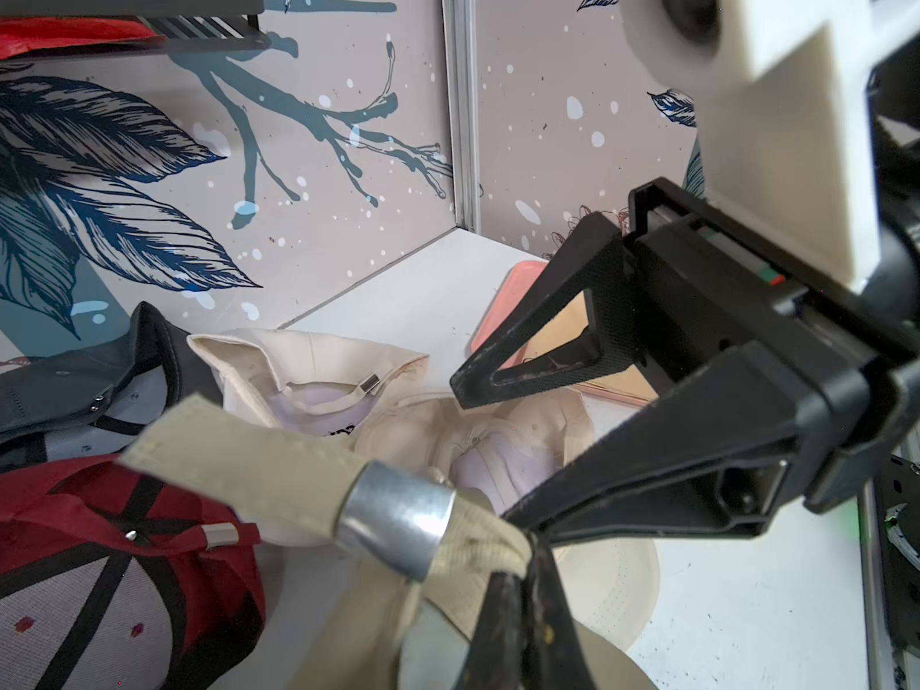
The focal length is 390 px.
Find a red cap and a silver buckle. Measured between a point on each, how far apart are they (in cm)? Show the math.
Red cap: pixel (104, 585), depth ≈ 29.7 cm
Silver buckle: pixel (394, 519), depth ≈ 7.8 cm
Gap in the image plane ≈ 32.5 cm
Depth gap = 29.7 - 7.8 = 21.9 cm
Straight-line distance = sqrt(gap in the image plane^2 + depth gap^2) = sqrt(32.5^2 + 21.9^2) = 39.2 cm
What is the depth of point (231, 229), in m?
0.517
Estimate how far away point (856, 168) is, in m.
0.075
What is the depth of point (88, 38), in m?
0.252
